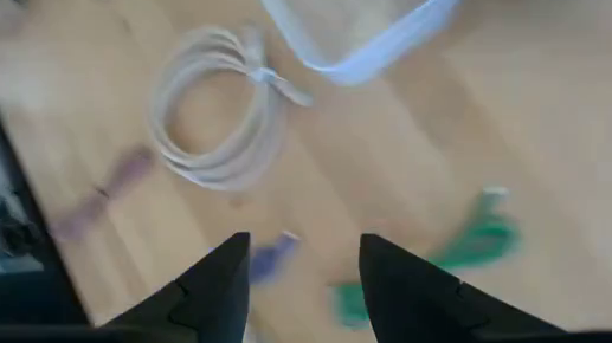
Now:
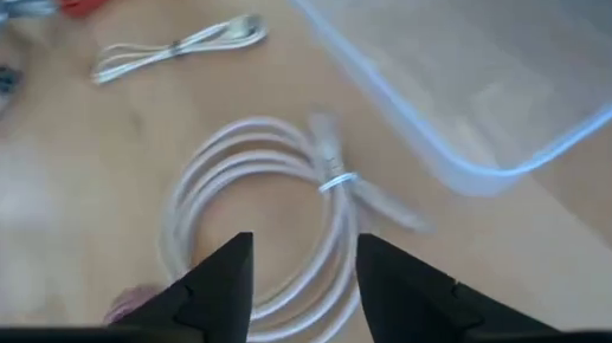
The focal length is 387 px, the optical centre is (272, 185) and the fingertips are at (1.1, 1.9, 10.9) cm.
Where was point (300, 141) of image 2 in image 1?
[237, 45]
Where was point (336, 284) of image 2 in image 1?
[254, 138]
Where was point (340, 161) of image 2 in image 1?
[262, 60]
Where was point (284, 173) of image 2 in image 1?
[229, 69]
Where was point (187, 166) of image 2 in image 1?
[164, 63]
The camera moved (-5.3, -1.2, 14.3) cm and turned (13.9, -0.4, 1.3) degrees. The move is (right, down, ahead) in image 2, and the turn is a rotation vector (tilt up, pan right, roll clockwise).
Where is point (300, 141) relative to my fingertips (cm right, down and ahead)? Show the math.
Match in image 1: (237, 45)
Lens distortion: small
With the camera's turn undone = (237, 45) rotated by (-13.9, 0.4, -1.3) degrees = (240, 145)
Disparity in x = 240 − 300 = -60 px
Pixels from centre = 240 − 272 = -32 px
Depth = (focal length × move right − pixels from centre × move ahead) / disparity = (387 × (-5.3) − (-32) × 14.3) / (-60) = (-2051.1 − (-457.6)) / (-60) = -1593.5 / (-60) = 26.6 cm
Right of the camera = (x − centre x) × depth / focal length = (300 − 272) × 26.6 / 387 = 1.9 cm
Down from the camera = (y − centre y) × depth / focal length = (141 − 185) × 26.6 / 387 = -3.0 cm
Offset = (right, down, depth) − fingertips = (1.9, -3.0, 26.6) − (1.1, 1.9, 10.9) = (0.8, -4.9, 15.7) cm
Between the fingers? no
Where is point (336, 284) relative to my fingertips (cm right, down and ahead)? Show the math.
Match in image 1: (254, 138)
Lens distortion: small
With the camera's turn undone = (254, 138) rotated by (-13.9, 0.4, -1.3) degrees = (257, 233)
Disparity in x = 257 − 336 = -79 px
Pixels from centre = 257 − 272 = -15 px
Depth = (focal length × move right − pixels from centre × move ahead) / disparity = (387 × (-5.3) − (-15) × 14.3) / (-79) = (-2051.1 − (-214.5)) / (-79) = -1836.6 / (-79) = 23.2 cm
Right of the camera = (x − centre x) × depth / focal length = (336 − 272) × 23.2 / 387 = 3.8 cm
Down from the camera = (y − centre y) × depth / focal length = (284 − 185) × 23.2 / 387 = 5.9 cm
Offset = (right, down, depth) − fingertips = (3.8, 5.9, 23.2) − (1.1, 1.9, 10.9) = (2.7, 4.0, 12.3) cm
Between the fingers? no
